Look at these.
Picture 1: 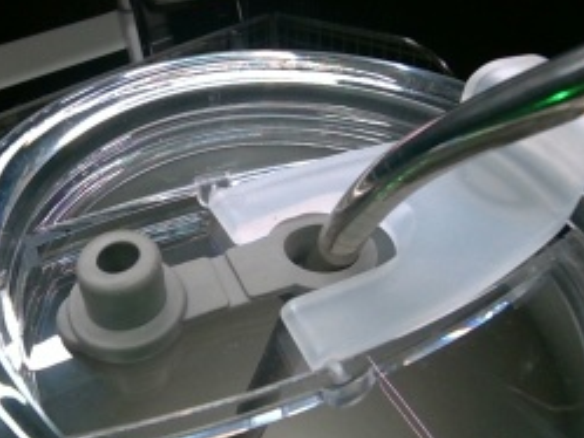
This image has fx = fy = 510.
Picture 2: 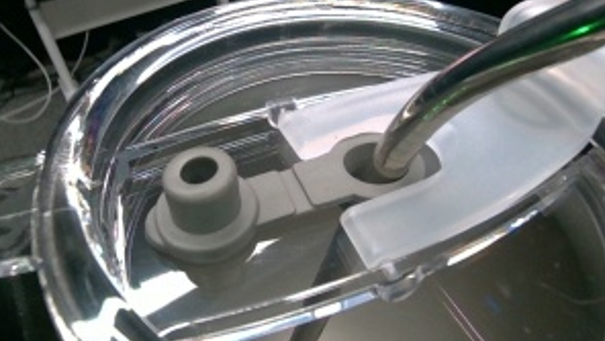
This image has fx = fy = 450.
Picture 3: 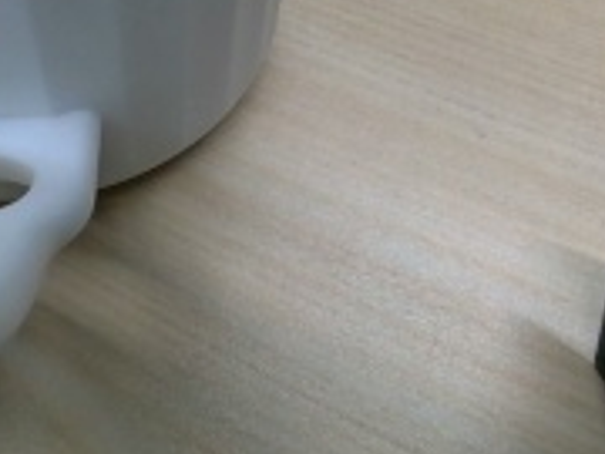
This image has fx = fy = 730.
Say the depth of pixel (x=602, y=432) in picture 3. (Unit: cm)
I'd estimate 10 cm.
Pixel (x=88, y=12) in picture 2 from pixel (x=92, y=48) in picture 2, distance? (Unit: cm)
It comes to 34 cm.
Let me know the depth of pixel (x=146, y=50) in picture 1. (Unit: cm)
Close to 215 cm.
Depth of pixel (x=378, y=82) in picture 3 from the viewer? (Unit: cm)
Looks like 12 cm.
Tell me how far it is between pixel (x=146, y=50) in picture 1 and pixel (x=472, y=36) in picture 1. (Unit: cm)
I'd say 142 cm.
